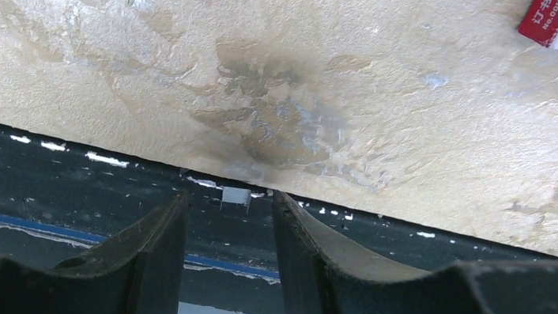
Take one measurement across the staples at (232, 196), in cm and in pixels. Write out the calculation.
True size ~ 1.3 cm
Edge pixels: (222, 195), (250, 200)
Apparent size = sqrt((250 - 222)**2 + (200 - 195)**2) = 28 px
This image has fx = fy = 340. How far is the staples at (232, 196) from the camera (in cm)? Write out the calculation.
Depth = focal length * true size / apparent size = 340 * 1.3 / 28 = 15.8 cm
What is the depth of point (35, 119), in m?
0.142
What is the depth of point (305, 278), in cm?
8.2
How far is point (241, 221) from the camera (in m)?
0.173
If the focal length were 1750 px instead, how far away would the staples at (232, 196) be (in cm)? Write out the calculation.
Depth = focal length * true size / apparent size = 1750 * 1.3 / 28 = 81.2 cm
